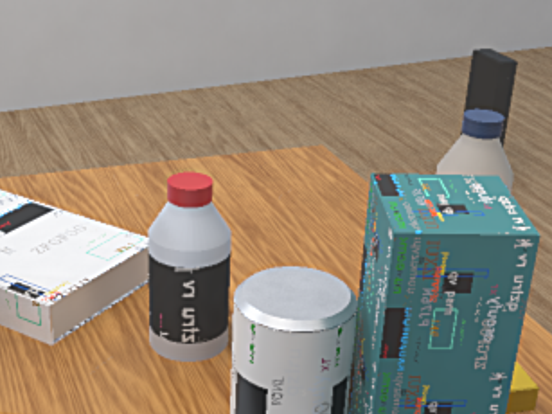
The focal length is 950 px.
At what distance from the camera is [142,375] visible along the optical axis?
64.1cm

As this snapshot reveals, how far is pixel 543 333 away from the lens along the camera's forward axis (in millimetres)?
716

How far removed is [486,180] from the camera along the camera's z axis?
0.496m

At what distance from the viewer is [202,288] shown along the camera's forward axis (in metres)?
0.637

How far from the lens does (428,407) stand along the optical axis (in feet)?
1.568

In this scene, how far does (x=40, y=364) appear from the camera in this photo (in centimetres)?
64.7
